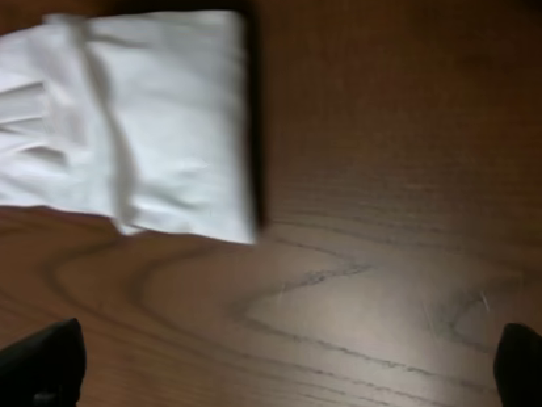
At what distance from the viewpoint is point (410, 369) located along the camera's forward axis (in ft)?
0.85

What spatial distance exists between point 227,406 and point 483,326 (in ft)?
0.63

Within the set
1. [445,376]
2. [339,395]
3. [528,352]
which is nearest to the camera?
[528,352]

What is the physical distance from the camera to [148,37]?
26.9 cm

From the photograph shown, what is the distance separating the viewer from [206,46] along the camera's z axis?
257 mm

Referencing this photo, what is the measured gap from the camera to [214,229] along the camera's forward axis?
11.15 inches

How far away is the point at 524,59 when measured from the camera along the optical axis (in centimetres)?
21.0

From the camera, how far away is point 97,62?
0.28 m

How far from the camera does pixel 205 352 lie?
322 millimetres

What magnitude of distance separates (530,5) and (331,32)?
104 millimetres

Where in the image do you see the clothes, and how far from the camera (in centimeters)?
(137, 121), 28.1 centimeters

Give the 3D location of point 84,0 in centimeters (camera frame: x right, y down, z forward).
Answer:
(-14.0, -15.3, 32.3)

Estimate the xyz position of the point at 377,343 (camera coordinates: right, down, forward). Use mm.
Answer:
(67, 88, 264)

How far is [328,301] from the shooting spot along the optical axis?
0.900 ft

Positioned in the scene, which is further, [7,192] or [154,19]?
[7,192]

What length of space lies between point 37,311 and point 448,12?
16.03 inches

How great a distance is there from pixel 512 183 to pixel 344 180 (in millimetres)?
92

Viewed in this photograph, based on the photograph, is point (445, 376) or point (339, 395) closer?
point (445, 376)
